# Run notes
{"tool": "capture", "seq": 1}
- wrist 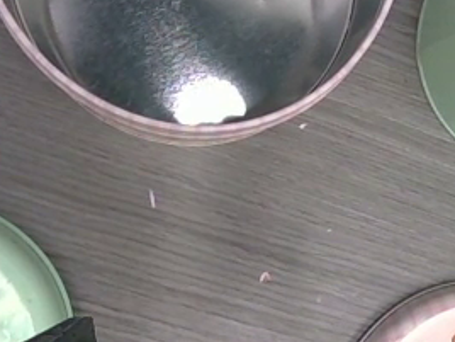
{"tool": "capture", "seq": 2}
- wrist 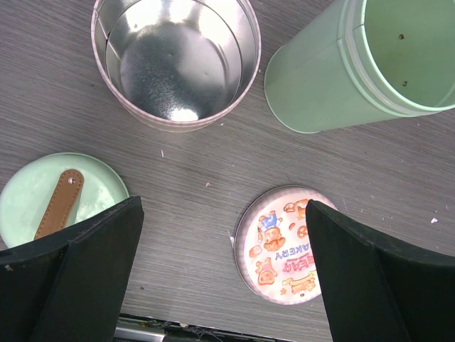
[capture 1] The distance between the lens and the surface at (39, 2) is 274 mm.
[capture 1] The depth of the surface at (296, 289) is 282 mm.
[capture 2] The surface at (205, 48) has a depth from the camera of 291 mm.
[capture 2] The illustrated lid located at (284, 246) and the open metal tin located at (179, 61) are 225 mm apart.
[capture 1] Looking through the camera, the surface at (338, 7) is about 286 mm away.
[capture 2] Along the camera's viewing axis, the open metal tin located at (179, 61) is 286 mm out.
